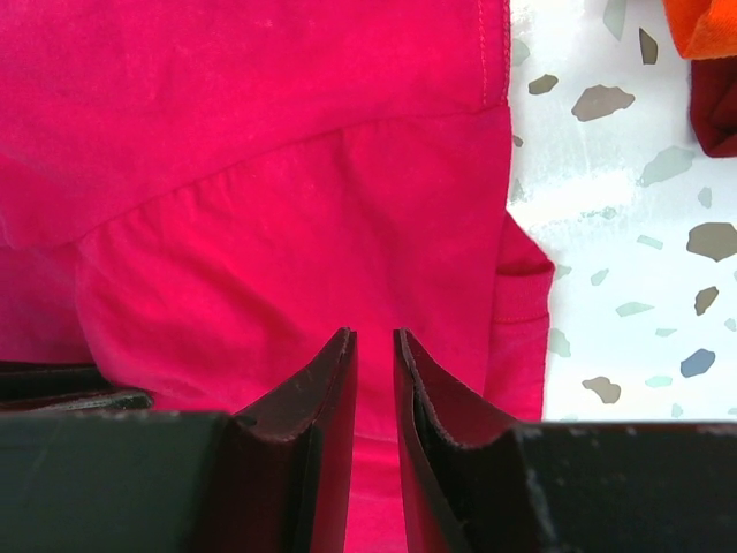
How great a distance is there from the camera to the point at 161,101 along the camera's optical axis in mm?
181

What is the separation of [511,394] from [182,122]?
188 mm

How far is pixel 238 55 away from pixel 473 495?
0.584 ft

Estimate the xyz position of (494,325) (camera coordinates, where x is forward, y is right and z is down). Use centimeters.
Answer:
(19.6, 5.1, 1.8)

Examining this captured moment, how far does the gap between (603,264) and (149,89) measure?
0.656 ft

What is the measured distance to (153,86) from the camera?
0.179 m

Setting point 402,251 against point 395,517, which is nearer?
point 402,251

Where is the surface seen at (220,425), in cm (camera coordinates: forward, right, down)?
(3.3, -1.2, 1.0)

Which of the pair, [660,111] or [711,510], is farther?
[660,111]

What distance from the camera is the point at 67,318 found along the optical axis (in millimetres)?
238

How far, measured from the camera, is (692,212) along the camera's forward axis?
0.579ft

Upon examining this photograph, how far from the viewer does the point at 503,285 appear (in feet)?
0.623

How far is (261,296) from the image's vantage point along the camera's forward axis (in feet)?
0.680

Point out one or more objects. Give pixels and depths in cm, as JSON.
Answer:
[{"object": "sleeve", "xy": [518, 300], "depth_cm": 19.0}, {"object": "cloth", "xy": [288, 230], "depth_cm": 19.4}]

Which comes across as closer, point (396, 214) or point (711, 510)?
point (711, 510)

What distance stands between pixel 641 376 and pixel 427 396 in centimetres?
16.6

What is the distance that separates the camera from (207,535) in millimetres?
31

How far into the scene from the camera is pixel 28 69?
181 mm
